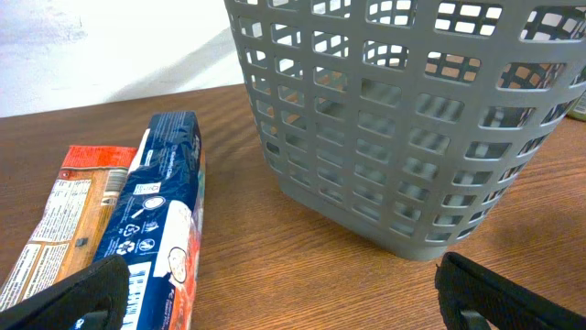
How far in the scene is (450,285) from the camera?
0.076 metres

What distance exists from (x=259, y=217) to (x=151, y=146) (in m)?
0.135

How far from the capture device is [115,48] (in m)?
0.509

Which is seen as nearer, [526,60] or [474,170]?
[526,60]

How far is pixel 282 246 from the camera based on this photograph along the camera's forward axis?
0.293 meters

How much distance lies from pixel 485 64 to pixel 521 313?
11.1 cm

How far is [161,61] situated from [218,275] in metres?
0.434

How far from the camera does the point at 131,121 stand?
49.4 cm

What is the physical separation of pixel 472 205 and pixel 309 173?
0.131 m

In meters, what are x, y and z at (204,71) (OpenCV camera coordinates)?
(-0.172, -0.182, 0.573)

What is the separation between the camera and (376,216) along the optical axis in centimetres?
25.0

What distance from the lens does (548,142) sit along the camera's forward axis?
0.417 metres

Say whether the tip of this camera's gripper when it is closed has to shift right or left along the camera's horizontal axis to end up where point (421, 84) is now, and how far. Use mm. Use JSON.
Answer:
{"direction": "right", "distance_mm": 67}

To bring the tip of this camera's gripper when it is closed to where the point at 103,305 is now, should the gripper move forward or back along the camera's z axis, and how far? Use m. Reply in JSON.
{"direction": "back", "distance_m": 0.026}

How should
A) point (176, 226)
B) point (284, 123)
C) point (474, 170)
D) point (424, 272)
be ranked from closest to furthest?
point (424, 272) → point (474, 170) → point (176, 226) → point (284, 123)

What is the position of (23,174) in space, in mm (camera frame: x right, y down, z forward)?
(-359, 12, 391)

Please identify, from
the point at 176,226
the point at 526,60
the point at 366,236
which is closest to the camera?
the point at 526,60

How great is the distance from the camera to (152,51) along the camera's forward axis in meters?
0.529

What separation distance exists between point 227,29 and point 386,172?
458mm

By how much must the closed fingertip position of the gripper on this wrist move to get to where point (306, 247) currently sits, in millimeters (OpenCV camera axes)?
(13, 47, 195)

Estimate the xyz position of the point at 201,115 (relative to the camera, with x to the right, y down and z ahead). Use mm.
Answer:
(-155, -83, 501)

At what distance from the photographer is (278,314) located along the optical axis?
0.240 metres

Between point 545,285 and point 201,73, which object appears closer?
point 545,285

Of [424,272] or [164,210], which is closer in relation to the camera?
[424,272]

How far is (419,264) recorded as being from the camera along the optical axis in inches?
10.71

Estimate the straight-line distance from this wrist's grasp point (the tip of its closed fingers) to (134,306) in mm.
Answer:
46

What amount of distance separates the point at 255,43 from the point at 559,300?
0.320 m
